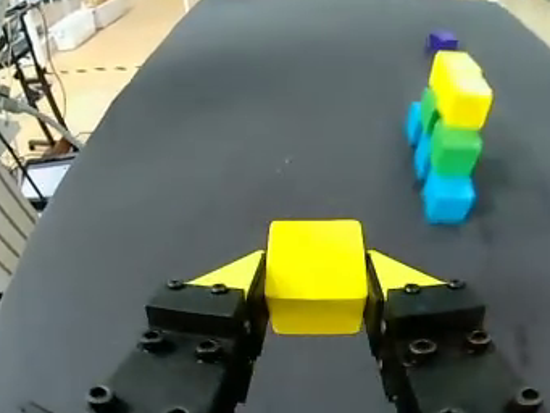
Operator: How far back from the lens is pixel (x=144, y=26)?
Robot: 95.2 inches
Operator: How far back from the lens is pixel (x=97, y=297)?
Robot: 8.7 inches
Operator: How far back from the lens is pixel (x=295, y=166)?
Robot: 11.3 inches
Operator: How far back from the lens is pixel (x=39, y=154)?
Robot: 58.4 inches
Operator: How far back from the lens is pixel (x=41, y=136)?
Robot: 62.3 inches
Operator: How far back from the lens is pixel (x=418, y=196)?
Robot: 10.1 inches
